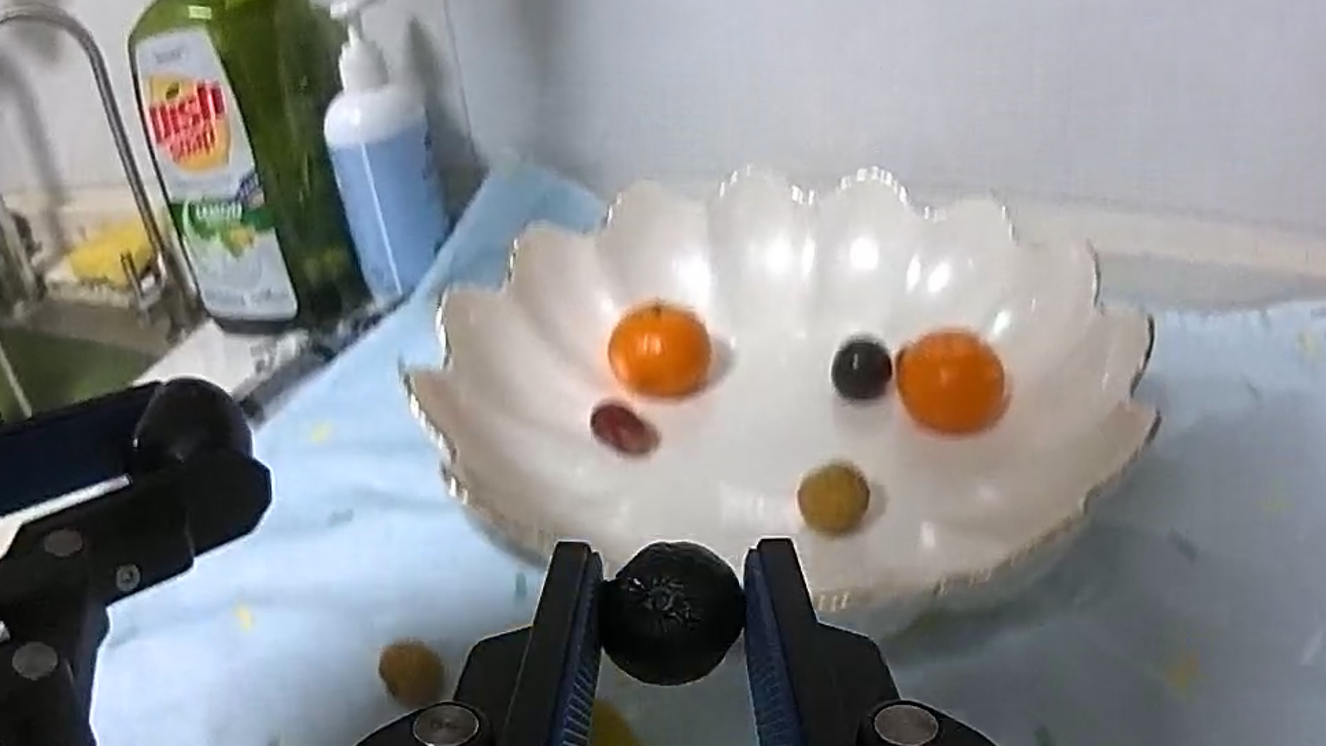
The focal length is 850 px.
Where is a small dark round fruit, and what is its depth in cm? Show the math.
Pixel: (671, 615)
Edge pixels: (614, 661), (729, 567)
Apparent size = √((729 - 614)² + (661 - 567)²) = 149 px
Actual size ≈ 2.2 cm
Depth = focal length · actual size / apparent size = 850 · 2.2 / 149 = 12.6 cm
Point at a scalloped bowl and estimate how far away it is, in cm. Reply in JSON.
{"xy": [785, 274], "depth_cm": 42.8}
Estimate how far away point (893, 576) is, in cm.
27.7
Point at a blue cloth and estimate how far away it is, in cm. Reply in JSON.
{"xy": [1249, 621], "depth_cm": 23.9}
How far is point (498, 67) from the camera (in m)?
0.468
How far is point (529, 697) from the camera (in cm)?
8.1
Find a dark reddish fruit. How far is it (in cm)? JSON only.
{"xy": [617, 423], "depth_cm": 35.1}
